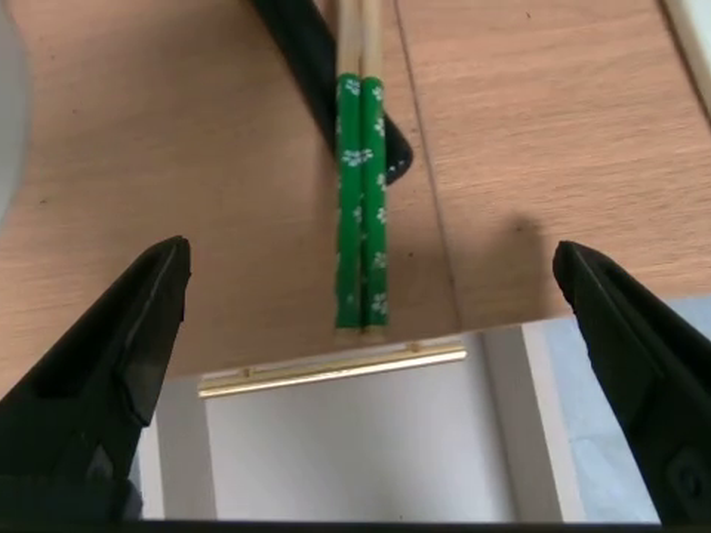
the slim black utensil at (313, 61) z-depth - 15.9 centimeters
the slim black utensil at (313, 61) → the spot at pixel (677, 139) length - 13.0 centimeters
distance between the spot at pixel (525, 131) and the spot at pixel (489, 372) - 41.0 centimeters
